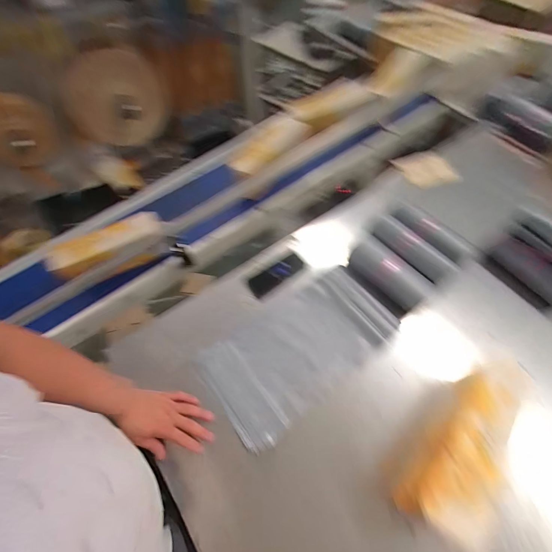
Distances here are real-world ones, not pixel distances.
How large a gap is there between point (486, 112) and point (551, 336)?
3.218ft

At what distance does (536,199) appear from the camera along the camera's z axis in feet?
3.48

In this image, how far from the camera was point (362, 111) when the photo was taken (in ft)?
3.79

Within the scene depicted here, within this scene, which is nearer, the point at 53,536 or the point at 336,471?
the point at 53,536

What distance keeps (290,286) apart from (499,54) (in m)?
1.32

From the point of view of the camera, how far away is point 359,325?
2.341ft

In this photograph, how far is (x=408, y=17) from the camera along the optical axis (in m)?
1.48

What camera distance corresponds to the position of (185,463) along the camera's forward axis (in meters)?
0.58

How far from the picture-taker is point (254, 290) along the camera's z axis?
2.537 ft

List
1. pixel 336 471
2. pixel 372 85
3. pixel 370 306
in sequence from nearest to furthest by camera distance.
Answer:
pixel 336 471 → pixel 370 306 → pixel 372 85

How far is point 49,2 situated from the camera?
1.37m

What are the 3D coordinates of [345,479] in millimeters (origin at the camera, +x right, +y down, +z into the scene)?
(142, 414, 608)

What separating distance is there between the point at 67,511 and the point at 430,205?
4.234 feet

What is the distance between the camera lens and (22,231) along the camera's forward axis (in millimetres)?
1610

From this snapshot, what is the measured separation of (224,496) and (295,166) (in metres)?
1.01

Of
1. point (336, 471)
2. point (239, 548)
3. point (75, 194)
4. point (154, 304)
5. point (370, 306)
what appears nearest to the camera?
point (239, 548)

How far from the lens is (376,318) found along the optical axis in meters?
0.73

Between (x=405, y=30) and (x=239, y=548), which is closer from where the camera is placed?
(x=239, y=548)

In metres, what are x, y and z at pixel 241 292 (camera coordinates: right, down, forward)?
(-0.089, 0.043, 0.772)

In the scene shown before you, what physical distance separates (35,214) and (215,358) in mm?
1736

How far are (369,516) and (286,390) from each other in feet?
0.90

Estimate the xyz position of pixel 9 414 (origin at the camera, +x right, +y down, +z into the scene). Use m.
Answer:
(-0.231, 0.120, 0.259)

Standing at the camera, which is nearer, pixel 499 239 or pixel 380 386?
pixel 380 386
